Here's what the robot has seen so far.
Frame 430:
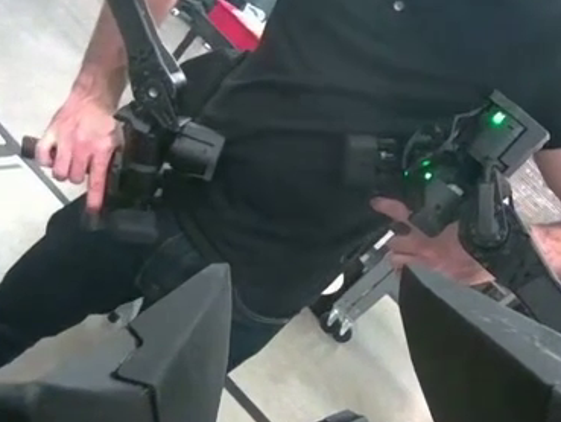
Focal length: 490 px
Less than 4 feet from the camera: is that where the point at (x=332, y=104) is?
Yes.
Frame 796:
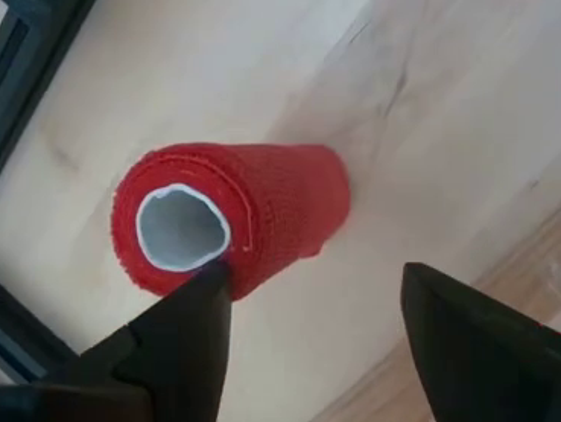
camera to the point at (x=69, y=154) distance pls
0.8 feet.
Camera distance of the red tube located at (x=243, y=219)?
0.4 feet.
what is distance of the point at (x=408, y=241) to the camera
Maybe 0.7 feet.
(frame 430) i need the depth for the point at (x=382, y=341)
The point at (x=382, y=341) sits about 11.3 feet away.
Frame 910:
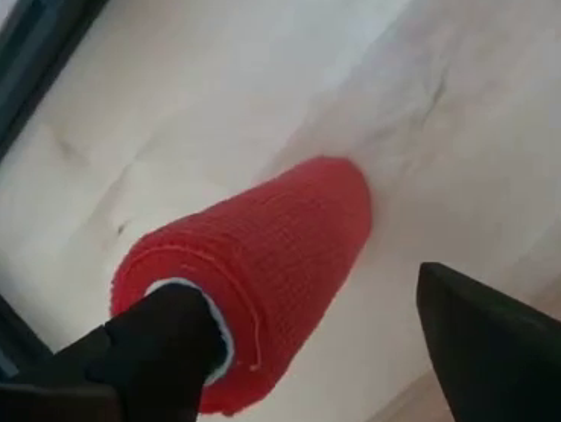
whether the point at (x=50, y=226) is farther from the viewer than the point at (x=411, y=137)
Yes.
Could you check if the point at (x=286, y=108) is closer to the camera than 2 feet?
Yes.
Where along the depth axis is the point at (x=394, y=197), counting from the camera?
Approximately 0.6 feet.
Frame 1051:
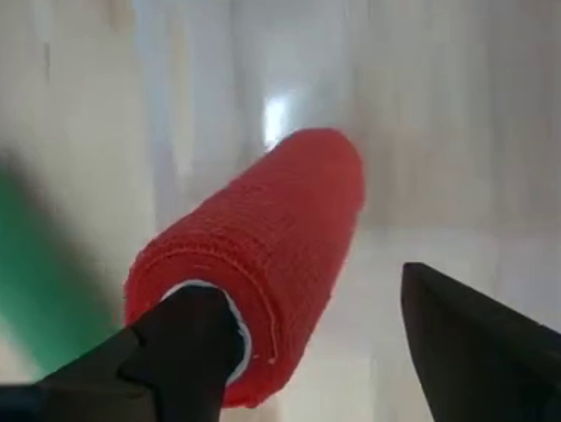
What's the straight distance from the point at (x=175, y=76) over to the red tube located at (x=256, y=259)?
My estimate is 0.4 feet.
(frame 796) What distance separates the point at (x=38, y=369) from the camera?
Estimated at 0.8 feet.
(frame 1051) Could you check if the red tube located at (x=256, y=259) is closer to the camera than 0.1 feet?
No.
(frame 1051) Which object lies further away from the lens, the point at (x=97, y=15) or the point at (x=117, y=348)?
The point at (x=97, y=15) is deeper.
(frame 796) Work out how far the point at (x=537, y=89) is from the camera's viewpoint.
The camera is 0.6 feet from the point at (x=537, y=89).
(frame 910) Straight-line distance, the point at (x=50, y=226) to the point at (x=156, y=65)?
~0.3 feet
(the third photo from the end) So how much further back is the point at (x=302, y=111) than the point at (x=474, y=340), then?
Around 0.4 feet deeper.
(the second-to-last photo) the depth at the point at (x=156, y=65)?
I'd say 0.7 feet.
